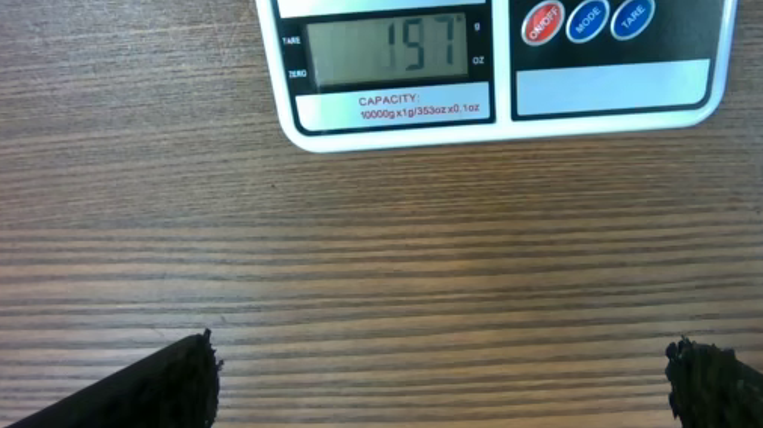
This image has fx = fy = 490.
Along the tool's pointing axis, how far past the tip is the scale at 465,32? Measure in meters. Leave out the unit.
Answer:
0.092
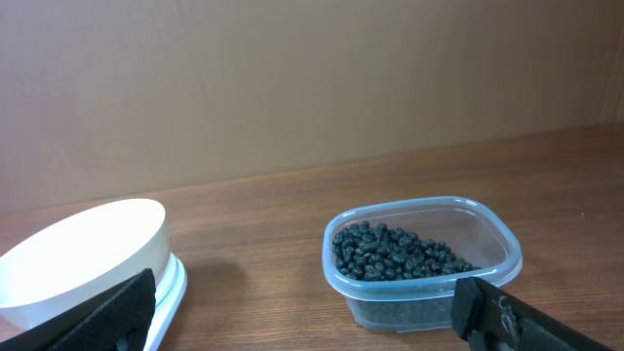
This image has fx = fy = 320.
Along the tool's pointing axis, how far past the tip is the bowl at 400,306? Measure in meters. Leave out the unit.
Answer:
0.111
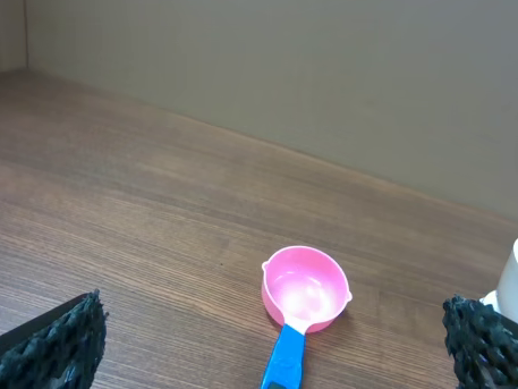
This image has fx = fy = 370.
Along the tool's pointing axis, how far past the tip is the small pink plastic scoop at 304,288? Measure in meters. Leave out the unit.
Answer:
0.196
